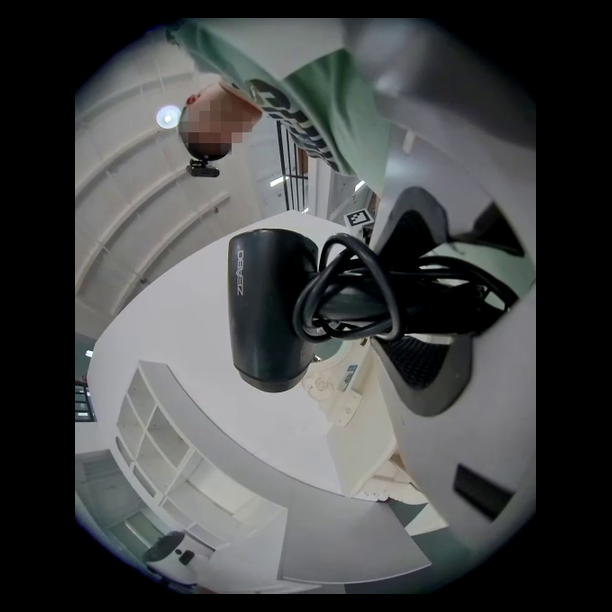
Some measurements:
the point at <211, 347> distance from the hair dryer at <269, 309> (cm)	93.2
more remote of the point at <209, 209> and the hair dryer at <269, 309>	point at <209, 209>
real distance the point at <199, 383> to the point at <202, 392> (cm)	6.1
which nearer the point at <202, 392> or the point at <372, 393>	point at <372, 393>
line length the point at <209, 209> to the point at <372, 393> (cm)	556.4
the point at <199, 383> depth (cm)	67.5
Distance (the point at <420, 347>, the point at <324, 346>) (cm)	72.2
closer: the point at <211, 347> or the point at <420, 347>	point at <420, 347>
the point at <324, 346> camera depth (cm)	76.4
